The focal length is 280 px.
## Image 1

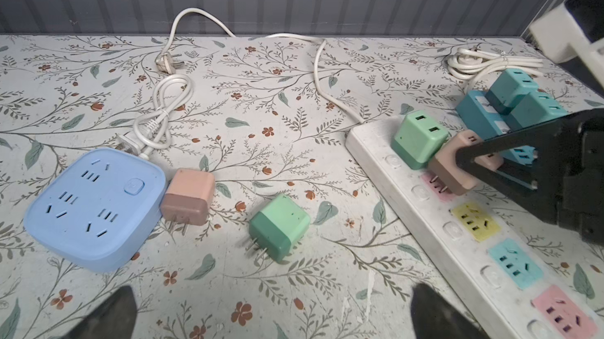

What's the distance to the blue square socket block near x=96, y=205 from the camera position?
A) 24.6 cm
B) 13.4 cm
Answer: A
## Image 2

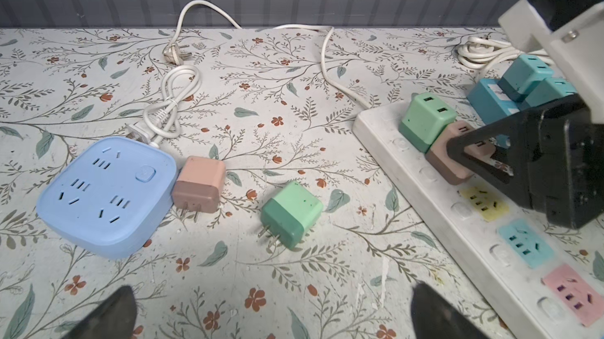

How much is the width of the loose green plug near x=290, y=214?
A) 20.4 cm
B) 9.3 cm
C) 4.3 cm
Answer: C
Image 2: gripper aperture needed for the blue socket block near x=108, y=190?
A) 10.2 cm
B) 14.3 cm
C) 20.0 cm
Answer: A
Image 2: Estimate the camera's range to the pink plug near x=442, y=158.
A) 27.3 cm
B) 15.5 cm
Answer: A
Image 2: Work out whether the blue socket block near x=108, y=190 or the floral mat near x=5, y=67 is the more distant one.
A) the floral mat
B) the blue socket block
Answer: A
